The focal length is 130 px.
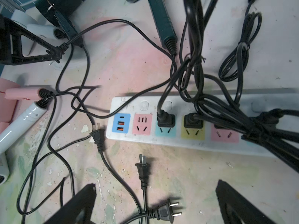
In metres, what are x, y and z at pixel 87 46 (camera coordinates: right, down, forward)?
(-0.174, -0.172, 0.366)

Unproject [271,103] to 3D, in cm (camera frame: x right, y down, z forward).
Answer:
(15.9, -1.1, 16.2)

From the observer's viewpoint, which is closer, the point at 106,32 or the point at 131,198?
the point at 131,198

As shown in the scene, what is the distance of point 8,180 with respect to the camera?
0.341 metres

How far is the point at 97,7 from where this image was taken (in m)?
0.395

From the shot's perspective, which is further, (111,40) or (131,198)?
(111,40)

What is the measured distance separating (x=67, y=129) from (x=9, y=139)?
0.535 ft

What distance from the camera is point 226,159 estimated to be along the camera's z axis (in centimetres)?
18.7

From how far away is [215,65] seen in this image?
228mm

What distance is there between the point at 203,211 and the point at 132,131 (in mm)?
156

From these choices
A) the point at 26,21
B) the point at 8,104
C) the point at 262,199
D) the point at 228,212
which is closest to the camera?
the point at 228,212

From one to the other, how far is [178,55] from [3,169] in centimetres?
49.7

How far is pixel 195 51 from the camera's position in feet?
0.307

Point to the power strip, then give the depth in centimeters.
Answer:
[214,144], 17.3 centimeters

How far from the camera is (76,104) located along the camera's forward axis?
1.071 ft

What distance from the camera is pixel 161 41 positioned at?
25.5 cm

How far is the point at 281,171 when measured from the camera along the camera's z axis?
0.162 m
